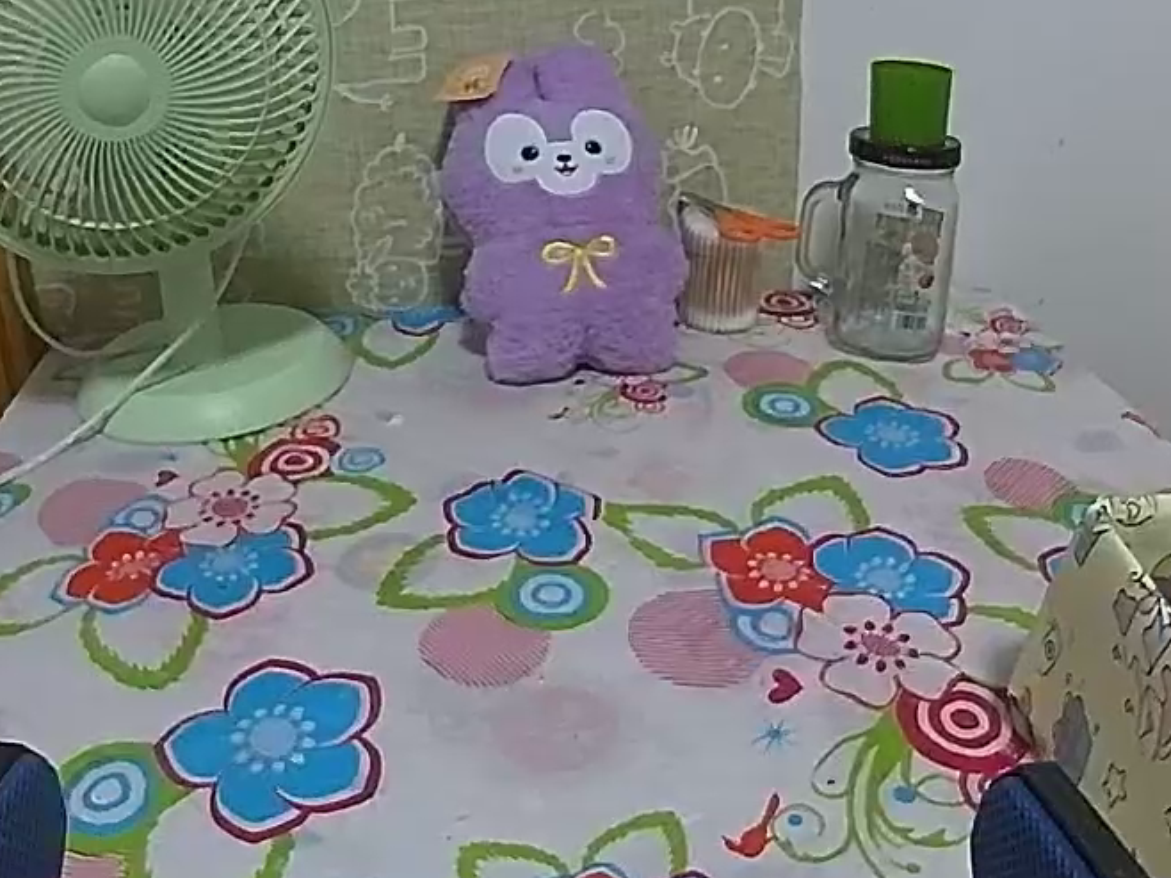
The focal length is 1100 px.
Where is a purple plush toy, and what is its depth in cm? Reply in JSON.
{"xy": [573, 276], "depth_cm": 64.8}
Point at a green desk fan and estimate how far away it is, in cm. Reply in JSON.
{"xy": [120, 50], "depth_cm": 47.2}
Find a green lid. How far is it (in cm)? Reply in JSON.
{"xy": [910, 98], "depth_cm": 61.8}
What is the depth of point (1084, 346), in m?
0.86
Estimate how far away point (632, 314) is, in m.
0.66
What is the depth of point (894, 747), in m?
0.38
